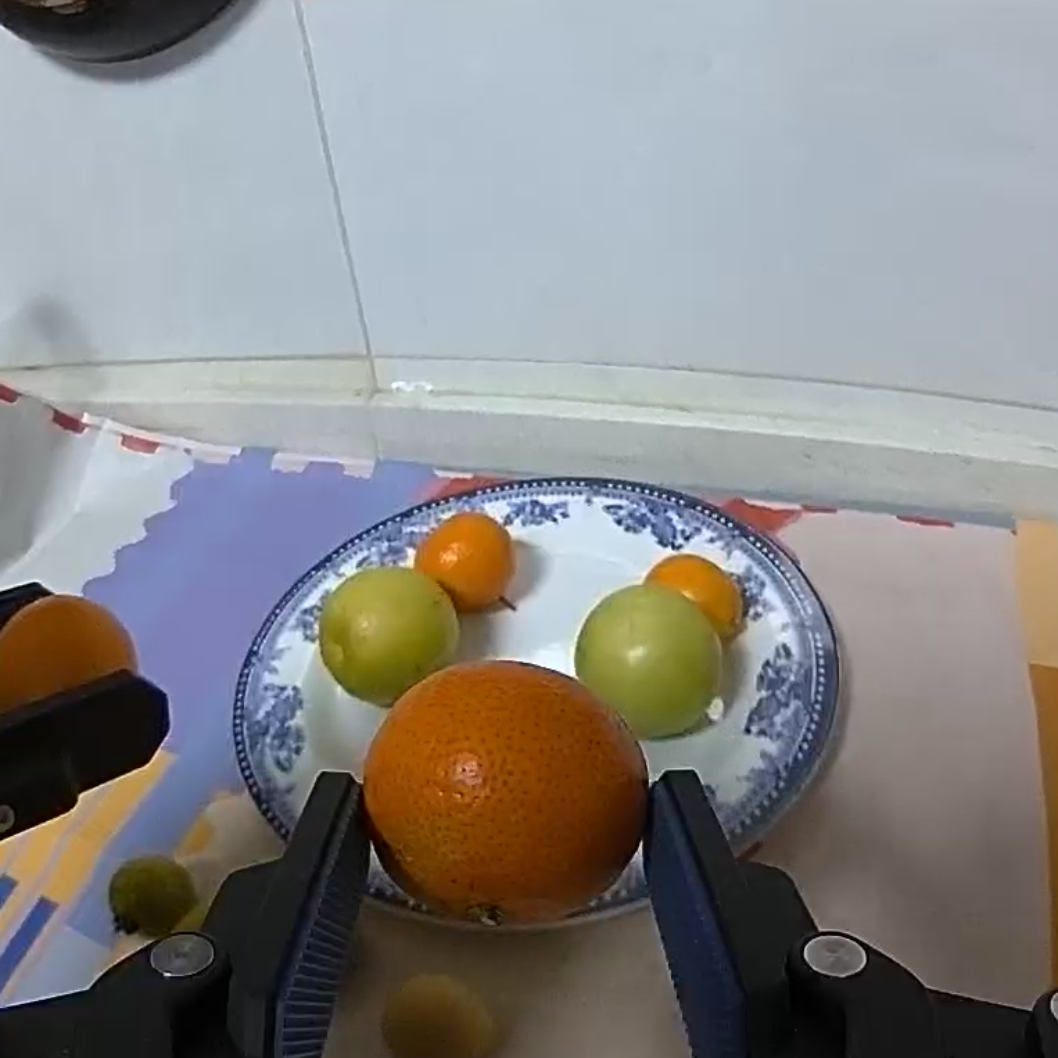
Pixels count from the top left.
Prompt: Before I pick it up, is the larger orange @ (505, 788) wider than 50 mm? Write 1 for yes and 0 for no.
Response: 0

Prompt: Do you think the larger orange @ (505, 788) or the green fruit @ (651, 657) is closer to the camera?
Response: larger orange

